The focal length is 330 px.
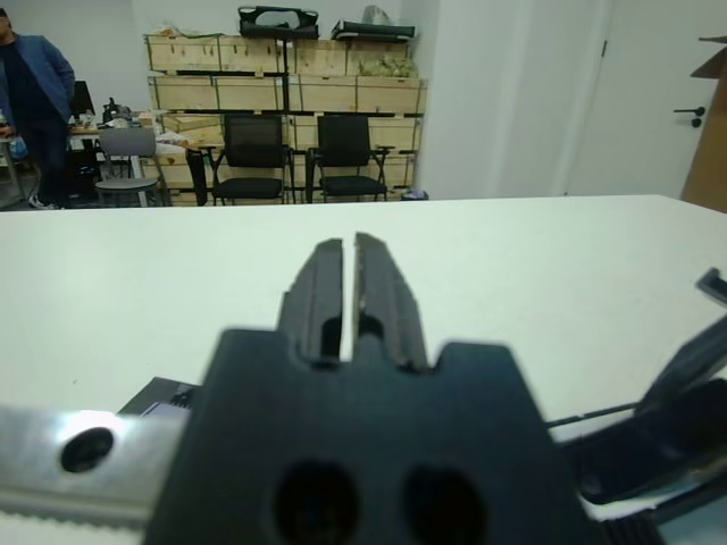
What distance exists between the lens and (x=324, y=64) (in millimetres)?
2514

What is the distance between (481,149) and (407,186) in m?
0.62

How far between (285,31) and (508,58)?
1548 millimetres

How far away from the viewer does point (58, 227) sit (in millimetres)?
479

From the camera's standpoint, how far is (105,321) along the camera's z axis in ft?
0.92

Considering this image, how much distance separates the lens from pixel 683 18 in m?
1.48

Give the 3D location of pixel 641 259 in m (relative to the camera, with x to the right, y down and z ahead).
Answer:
(0.355, -0.019, 0.399)

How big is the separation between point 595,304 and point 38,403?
438mm

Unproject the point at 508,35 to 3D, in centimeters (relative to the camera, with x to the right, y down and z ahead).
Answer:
(104.2, -154.6, 214.0)

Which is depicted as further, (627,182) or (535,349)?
(627,182)

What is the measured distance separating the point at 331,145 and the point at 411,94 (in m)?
0.75

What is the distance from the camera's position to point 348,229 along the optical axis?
1.581ft

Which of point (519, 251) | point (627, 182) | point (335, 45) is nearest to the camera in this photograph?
point (519, 251)

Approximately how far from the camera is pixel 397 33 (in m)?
2.43

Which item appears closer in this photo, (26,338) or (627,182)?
(26,338)

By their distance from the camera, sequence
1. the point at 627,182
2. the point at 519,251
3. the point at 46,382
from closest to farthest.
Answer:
the point at 46,382, the point at 519,251, the point at 627,182

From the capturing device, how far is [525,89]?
2263 mm

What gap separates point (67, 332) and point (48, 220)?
1.169 feet

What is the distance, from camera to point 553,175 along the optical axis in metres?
2.47

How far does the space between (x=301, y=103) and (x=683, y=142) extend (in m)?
2.30

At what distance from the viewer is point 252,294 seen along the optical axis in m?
0.32

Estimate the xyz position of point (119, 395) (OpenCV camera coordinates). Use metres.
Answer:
(-0.142, 0.076, 0.209)

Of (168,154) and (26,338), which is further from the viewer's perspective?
(168,154)
